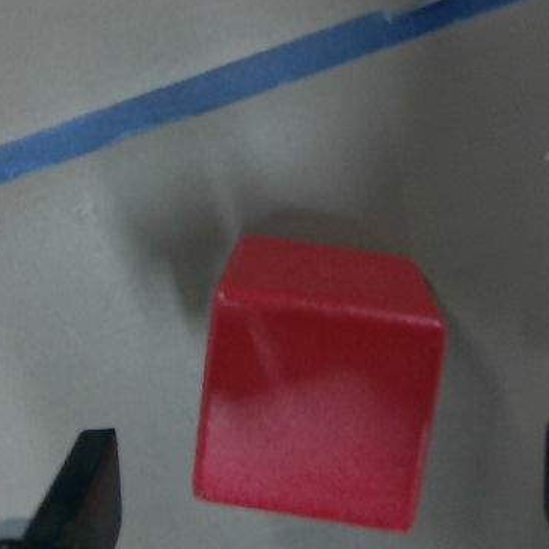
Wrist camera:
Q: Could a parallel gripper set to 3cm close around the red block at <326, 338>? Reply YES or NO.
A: NO
